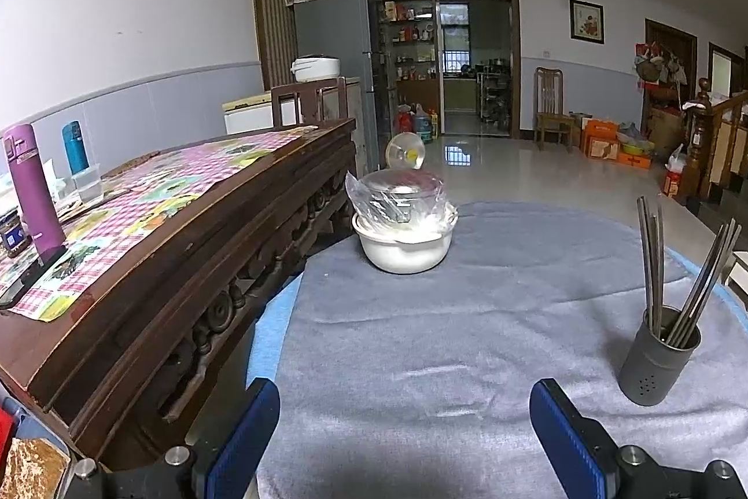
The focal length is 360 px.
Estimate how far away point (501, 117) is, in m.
4.685
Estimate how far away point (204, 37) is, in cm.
139.2
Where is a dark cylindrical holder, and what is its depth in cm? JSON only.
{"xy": [651, 369], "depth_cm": 32.1}
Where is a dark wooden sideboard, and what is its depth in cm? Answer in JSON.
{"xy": [121, 374], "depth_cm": 26.6}
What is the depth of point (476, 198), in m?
2.580
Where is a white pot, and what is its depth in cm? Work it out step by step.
Pixel: (391, 256)
Edges: (360, 241), (445, 255)
Apparent size = √((445 - 360)² + (255 - 241)²) = 86 px
Real size ≈ 14.6 cm
Depth = focal length · real size / apparent size = 360 · 14.6 / 86 = 61.1 cm
